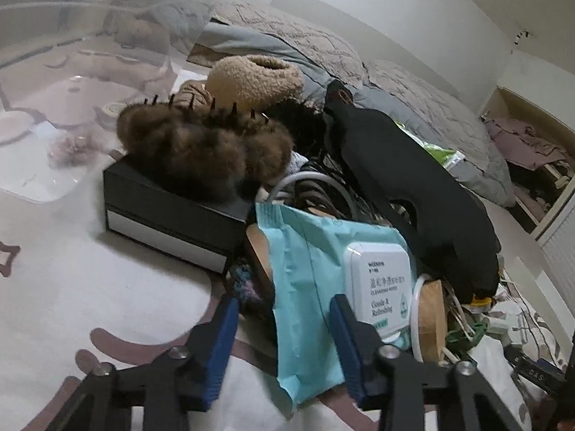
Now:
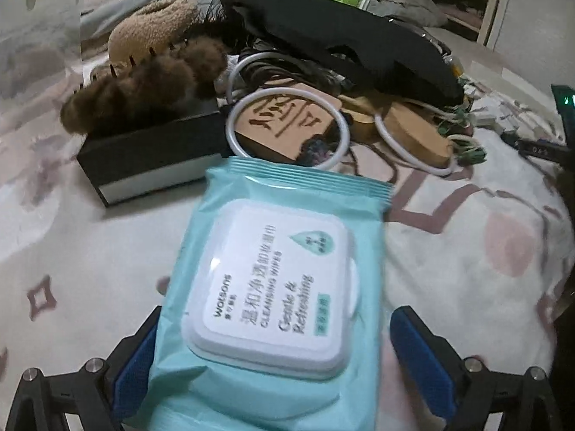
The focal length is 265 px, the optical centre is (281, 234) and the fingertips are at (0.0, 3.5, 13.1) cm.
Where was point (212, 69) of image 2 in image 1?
[263, 173]
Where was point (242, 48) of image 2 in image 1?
[313, 155]
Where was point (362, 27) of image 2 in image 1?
[433, 191]
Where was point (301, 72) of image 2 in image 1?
[348, 214]
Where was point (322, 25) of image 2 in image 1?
[396, 172]
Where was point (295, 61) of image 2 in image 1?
[349, 199]
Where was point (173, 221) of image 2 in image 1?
[145, 286]
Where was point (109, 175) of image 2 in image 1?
[120, 206]
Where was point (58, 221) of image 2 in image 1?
[62, 202]
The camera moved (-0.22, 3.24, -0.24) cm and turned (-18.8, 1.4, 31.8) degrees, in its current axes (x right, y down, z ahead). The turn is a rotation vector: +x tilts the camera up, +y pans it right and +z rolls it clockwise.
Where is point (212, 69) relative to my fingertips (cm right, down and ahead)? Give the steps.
In image 1: (263, 173)
Lens distortion: too large to triangulate
Depth by eye ≈ 13.7 cm
Right of the camera ≈ -4.3 cm
Down from the camera ≈ -10.2 cm
From the fingertips = (right, down, depth) - fingertips = (-4.3, -10.2, 13.7) - (0.0, 3.5, 13.1) = (-4.3, -13.7, 0.6) cm
Would the fingertips close on that exact spot? no
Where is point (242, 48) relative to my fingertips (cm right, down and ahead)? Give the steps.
In image 1: (313, 155)
Lens distortion: too large to triangulate
Depth by eye ≈ 23.9 cm
Right of the camera ≈ -4.3 cm
Down from the camera ≈ -20.6 cm
From the fingertips = (right, down, depth) - fingertips = (-4.3, -20.6, 23.9) - (0.0, 3.5, 13.1) = (-4.3, -24.1, 10.8) cm
Would the fingertips close on that exact spot? no
